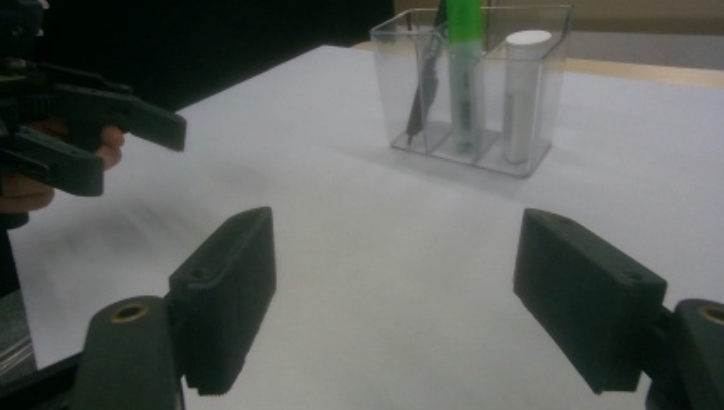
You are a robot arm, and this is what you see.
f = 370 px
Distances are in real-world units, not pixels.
point 246,158 / point 472,134 distance:
218mm
nearest to cam (point 472,134|point 246,158):
Point 472,134
camera range to point 280,36:
1375mm
point 560,127 depth value:
316mm
